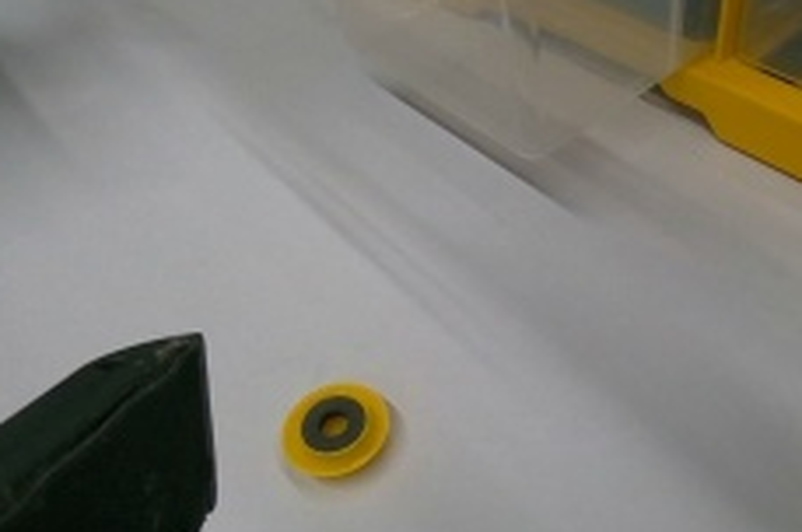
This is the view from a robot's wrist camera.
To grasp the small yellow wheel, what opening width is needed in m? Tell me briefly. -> Approximately 0.029m.
